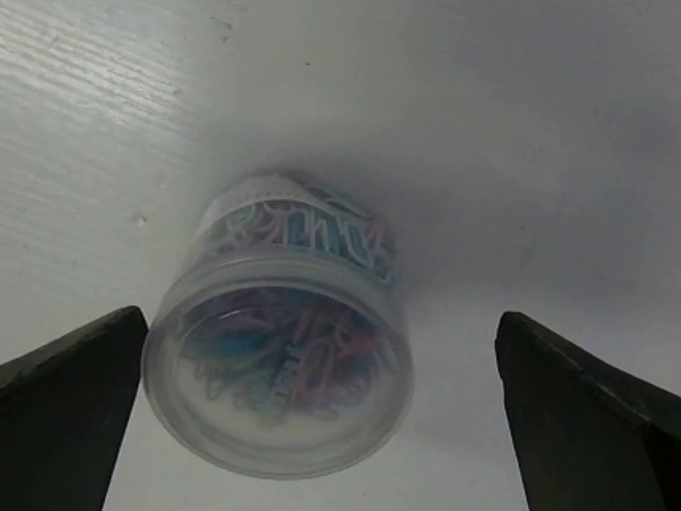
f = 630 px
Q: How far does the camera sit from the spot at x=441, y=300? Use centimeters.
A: I'd estimate 18.5 centimeters.
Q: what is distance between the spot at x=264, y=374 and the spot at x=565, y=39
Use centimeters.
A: About 10.6 centimeters.
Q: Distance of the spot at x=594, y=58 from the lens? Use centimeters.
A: 15.0 centimeters, roughly.
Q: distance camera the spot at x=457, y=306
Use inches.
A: Around 7.3 inches.
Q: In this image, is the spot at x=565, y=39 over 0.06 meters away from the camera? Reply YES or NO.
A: YES
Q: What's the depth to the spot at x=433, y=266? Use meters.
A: Depth: 0.179 meters.
